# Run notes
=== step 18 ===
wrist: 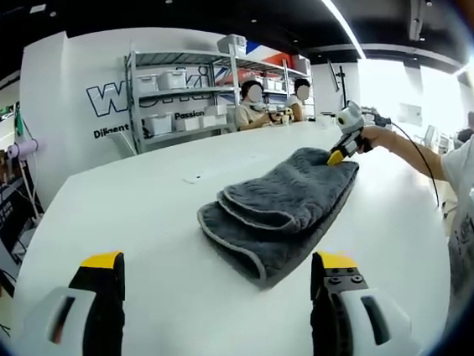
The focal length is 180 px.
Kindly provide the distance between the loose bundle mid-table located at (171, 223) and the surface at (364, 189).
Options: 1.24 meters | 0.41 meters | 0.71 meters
0.41 meters
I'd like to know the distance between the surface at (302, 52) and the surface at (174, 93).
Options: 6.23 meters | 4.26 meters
4.26 meters
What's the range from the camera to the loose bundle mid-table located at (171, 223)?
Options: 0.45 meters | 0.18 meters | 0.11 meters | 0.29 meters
0.29 meters
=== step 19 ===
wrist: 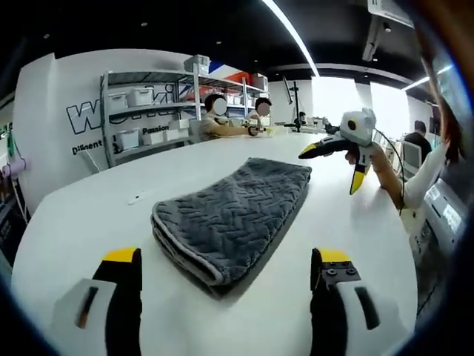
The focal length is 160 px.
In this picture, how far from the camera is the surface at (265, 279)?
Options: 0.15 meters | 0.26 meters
0.15 meters
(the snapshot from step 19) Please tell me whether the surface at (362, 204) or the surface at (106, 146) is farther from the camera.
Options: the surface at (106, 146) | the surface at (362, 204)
the surface at (106, 146)
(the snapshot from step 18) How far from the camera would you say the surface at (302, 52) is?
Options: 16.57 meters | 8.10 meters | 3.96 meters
3.96 meters
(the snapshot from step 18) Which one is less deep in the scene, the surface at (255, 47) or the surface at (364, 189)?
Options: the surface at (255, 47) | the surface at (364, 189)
the surface at (364, 189)
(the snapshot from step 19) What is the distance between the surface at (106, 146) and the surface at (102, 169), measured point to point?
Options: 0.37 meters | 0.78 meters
0.37 meters
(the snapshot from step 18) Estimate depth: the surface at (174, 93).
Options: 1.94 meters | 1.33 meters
1.94 meters
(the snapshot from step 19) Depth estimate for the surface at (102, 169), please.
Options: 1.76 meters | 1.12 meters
1.76 meters
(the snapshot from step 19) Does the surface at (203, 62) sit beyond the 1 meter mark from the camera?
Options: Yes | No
Yes
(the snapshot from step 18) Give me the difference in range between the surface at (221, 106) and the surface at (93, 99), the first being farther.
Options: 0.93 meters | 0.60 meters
0.93 meters
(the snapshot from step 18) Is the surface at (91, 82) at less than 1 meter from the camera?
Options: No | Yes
No
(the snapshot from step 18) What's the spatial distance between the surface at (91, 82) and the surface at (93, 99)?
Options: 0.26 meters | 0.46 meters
0.26 meters
